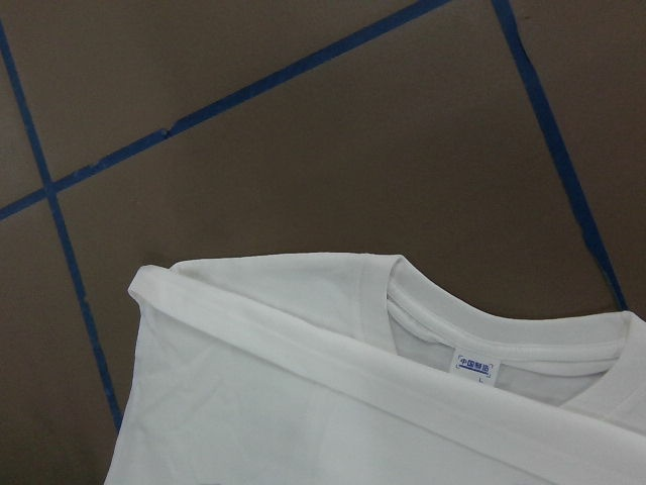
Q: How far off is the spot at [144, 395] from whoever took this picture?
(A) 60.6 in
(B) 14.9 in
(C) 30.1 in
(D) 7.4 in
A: (B) 14.9 in
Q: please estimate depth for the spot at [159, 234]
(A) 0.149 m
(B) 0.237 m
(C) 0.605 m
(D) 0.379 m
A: (D) 0.379 m
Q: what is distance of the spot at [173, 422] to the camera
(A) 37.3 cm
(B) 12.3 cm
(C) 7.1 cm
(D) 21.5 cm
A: (A) 37.3 cm
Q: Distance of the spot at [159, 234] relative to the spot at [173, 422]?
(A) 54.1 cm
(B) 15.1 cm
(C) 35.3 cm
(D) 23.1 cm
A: (B) 15.1 cm
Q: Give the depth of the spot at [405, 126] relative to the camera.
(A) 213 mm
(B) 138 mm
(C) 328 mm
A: (C) 328 mm
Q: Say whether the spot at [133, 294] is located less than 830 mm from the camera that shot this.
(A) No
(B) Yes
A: (B) Yes
